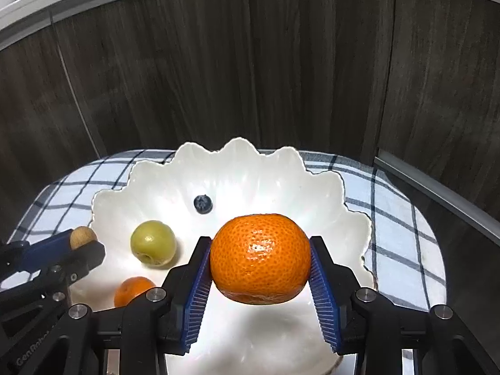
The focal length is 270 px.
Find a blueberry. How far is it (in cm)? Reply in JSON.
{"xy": [203, 203], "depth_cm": 31.3}
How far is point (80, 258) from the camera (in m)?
0.138
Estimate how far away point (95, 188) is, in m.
0.374
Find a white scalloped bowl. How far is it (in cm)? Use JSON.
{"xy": [250, 352], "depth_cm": 19.0}
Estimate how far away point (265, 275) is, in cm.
9.5
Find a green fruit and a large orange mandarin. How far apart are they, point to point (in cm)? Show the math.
Green fruit: pixel (154, 245), depth ≈ 24.2 cm
Large orange mandarin: pixel (259, 255), depth ≈ 9.7 cm
Offset in the image plane ≈ 11.0 cm
Depth offset = 24.2 - 9.7 = 14.5 cm
Total distance = √(offset in the image plane² + depth offset²) = √(11.0² + 14.5²) = 18.2 cm
